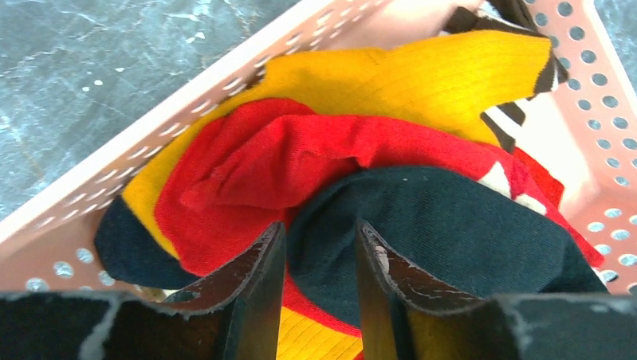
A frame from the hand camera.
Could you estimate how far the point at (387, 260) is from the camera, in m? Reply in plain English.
From the viewpoint of this photo, the point at (387, 260) is 0.097 m away.
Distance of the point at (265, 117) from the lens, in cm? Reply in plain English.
Along the camera's viewing axis, the point at (265, 117) is 13.8 cm out.
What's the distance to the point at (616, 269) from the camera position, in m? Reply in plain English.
The point at (616, 269) has a depth from the camera of 0.187 m.
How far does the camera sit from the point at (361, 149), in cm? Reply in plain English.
The distance between the lens and the point at (361, 149) is 13.9 cm.
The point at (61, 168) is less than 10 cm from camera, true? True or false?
false
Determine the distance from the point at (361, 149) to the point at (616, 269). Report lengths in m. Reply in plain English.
In the real scene, the point at (361, 149) and the point at (616, 269) are separated by 0.169 m, point to point.
